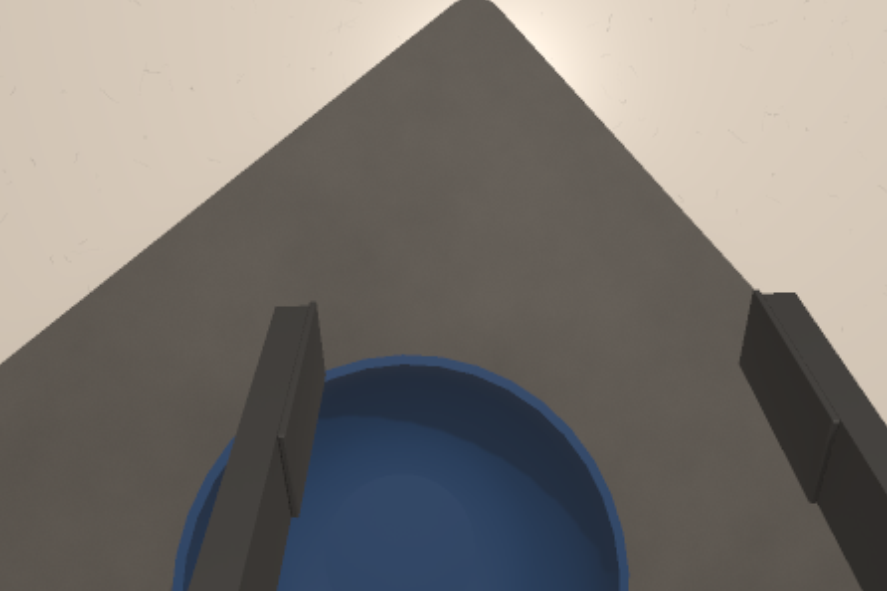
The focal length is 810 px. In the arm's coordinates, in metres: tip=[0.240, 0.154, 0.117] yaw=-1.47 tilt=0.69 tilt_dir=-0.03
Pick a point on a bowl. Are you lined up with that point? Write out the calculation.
Bowl: pixel (438, 494)
Where the gripper would land, going straight down: (446, 354)
Offset right in the image ≈ -0.005 m
Offset up in the image ≈ -0.050 m
Image right, in the arm's axes = (cos(yaw), sin(yaw)) = (cos(-1.47), sin(-1.47)) = (0.101, -0.995)
Image up, in the arm's axes = (-sin(yaw), cos(yaw)) = (0.995, 0.101)
Move = offset right × image right + offset up × image up = -0.005 × (0.101, -0.995) + (-0.050) × (0.995, 0.101) = (-0.050, 0.000) m
New position = tip + move = (0.240, 0.154) + (-0.050, 0.000) = (0.190, 0.154) m
Distance to move = √((-0.050)² + 0.000²) = 0.050 m
Lined up (within 0.02 m)? 0.050 ≥ 0.02, so no
